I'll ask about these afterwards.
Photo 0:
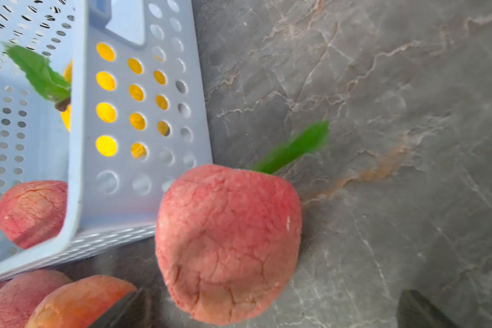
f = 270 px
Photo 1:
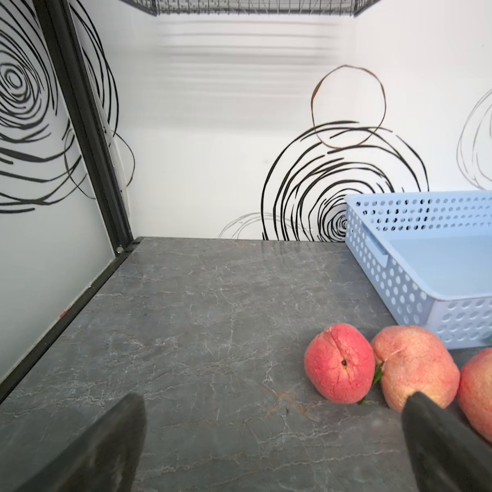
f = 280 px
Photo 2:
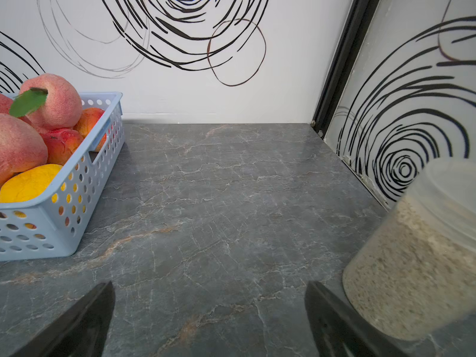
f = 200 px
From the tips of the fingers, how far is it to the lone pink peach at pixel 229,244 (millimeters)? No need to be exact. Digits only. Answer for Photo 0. 25
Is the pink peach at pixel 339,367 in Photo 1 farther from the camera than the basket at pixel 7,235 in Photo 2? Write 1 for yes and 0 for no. 1
